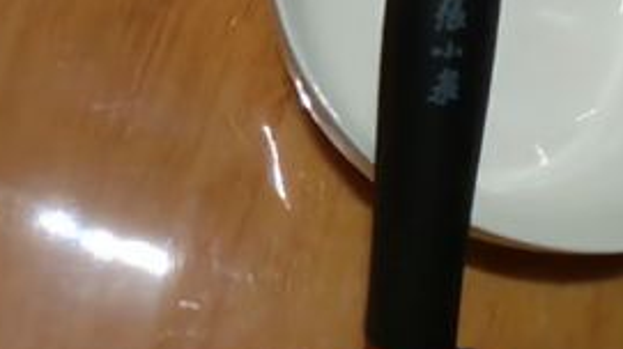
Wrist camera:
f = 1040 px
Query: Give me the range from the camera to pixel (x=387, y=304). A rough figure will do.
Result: roughly 25 centimetres
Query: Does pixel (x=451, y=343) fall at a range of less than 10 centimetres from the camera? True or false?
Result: false
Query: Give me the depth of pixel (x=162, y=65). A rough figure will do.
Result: roughly 38 centimetres
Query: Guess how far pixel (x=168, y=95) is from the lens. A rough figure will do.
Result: roughly 38 centimetres
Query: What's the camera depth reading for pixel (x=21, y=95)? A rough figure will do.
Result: roughly 37 centimetres
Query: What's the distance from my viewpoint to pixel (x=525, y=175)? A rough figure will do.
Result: roughly 37 centimetres
